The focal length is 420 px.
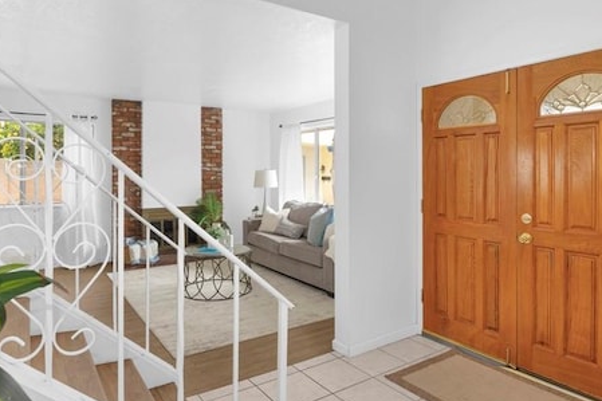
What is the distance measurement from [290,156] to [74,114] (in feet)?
10.9

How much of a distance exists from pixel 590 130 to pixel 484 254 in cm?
102

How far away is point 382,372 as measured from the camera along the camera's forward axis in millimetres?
2761

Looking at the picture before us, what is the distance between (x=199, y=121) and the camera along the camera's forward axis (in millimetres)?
6615

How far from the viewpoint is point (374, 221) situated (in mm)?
3080

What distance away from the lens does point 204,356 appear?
2.98 m

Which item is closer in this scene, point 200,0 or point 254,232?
point 200,0

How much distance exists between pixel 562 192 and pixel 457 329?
1228 mm

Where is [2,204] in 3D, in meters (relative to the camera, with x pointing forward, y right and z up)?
(5.32, -3.87, -0.05)

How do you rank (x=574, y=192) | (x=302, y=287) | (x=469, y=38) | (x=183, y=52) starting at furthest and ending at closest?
(x=302, y=287), (x=183, y=52), (x=469, y=38), (x=574, y=192)

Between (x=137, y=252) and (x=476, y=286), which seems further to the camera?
(x=137, y=252)

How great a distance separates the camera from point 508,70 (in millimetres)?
2720

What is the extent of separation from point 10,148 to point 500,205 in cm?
572

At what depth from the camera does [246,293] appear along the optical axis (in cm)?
443

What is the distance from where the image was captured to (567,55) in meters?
2.45

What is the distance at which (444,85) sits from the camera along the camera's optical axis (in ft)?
10.1

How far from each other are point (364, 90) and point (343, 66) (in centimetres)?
22

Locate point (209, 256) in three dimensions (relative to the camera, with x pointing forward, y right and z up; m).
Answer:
(4.21, -0.92, -0.56)

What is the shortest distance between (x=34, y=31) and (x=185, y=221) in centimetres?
278

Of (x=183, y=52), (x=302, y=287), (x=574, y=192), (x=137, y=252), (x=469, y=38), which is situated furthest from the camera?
(x=137, y=252)

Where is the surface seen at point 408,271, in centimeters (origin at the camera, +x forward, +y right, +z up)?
(334, 84, -55)

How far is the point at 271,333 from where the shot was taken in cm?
341

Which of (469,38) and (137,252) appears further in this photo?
(137,252)
